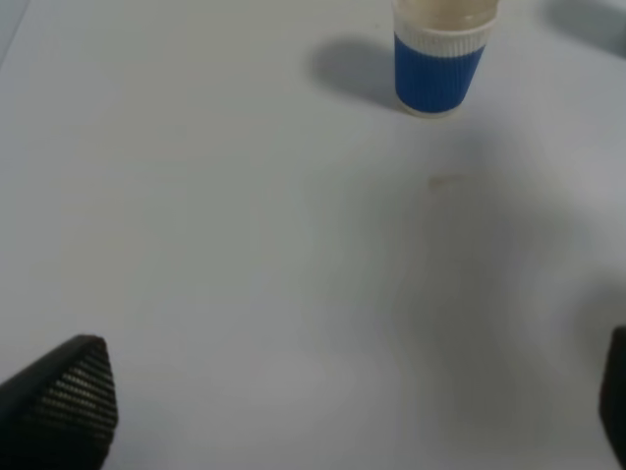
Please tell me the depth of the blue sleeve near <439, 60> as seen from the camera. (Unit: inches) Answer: 17 in
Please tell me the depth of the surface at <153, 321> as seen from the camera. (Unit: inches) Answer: 15 in
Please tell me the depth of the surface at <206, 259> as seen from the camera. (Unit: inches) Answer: 16 in
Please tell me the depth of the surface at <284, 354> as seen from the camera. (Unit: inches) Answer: 14 in
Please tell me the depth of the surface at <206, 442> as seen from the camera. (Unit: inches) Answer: 13 in
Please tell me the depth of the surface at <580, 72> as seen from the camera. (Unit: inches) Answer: 20 in
